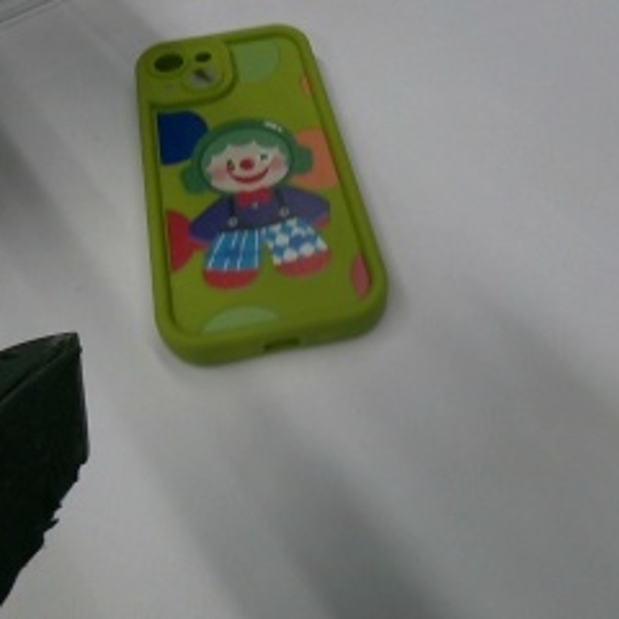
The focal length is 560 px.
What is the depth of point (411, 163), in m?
0.220
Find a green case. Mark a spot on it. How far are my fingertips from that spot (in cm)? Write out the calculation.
Where the fingertips would meet: pixel (346, 342), depth: about 11.2 cm
Green case: pixel (266, 256), depth: about 18.8 cm
Forward = object depth - fingertip depth = 18.8 - 11.2 = 7.6 cm
Right of the fingertips: about -2.0 cm
Down from the fingertips: about -2.4 cm
Distance = sqrt(forward^2 + right^2 + down^2) = sqrt(7.6^2 + (-2.0)^2 + (-2.4)^2) = 8.2 cm
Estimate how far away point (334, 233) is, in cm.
19.1
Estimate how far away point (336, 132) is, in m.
0.213
